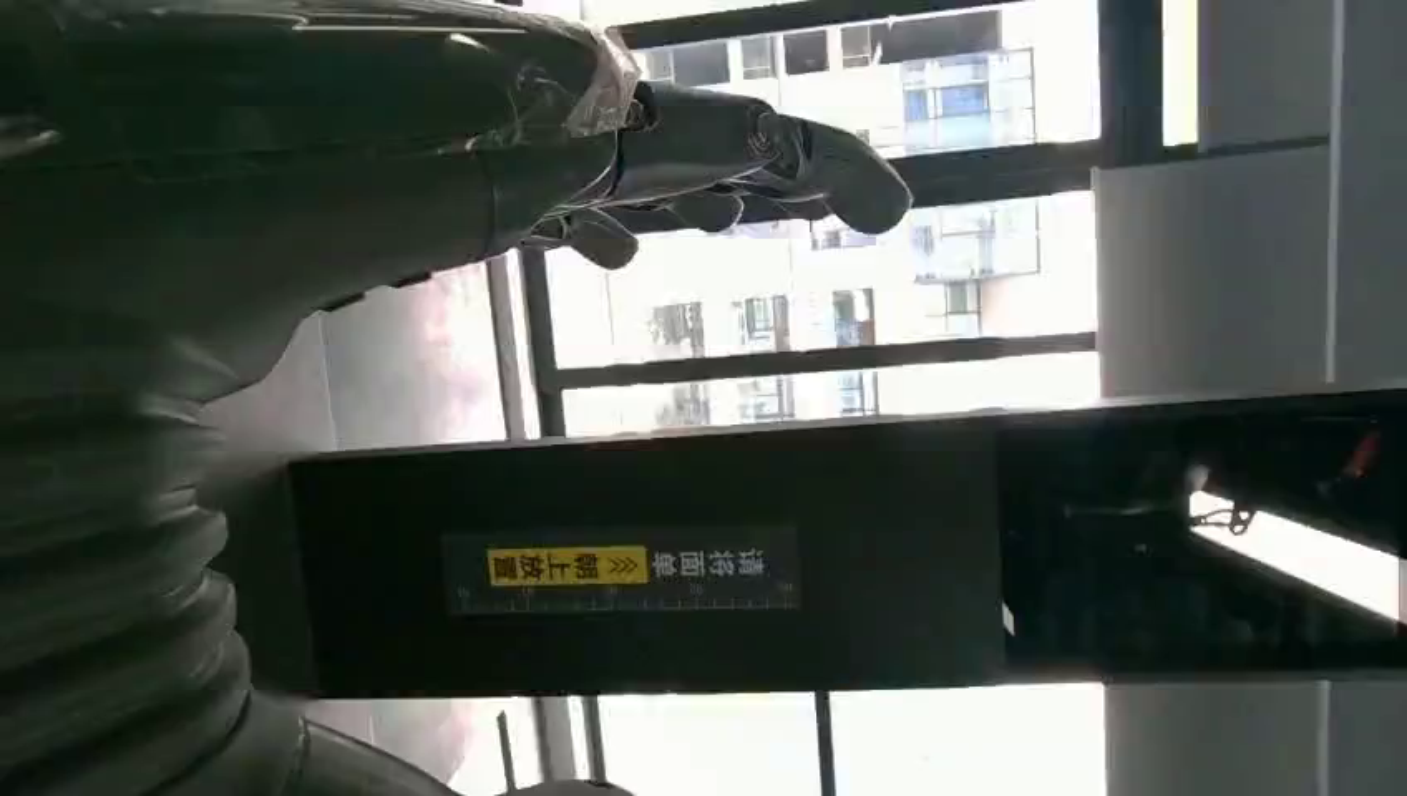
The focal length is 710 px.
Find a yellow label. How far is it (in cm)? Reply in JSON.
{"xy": [535, 564], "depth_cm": 39.5}
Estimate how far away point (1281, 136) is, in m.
1.767
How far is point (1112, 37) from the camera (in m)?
1.922
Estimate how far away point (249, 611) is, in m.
0.364
